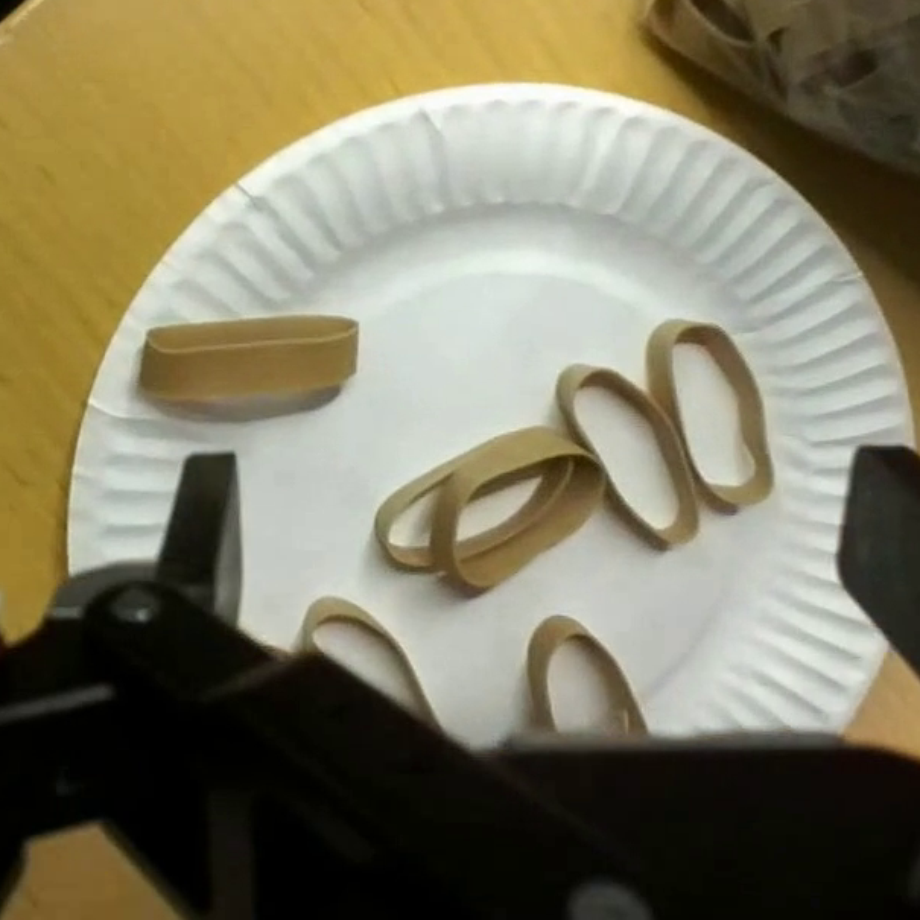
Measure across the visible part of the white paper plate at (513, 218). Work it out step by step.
Physical size ≈ 16.0 cm
Opposite edges: (421, 674), (662, 112)
Size in pixels = √((662 - 421)² + (674 - 112)²) = 611 px
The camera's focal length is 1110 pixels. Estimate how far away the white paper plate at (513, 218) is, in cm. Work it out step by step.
Depth = focal length · physical size / size in pixels = 1110 · 16.0 / 611 = 29.1 cm
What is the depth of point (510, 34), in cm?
28.9
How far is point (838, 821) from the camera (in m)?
0.088
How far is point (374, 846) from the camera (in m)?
0.079
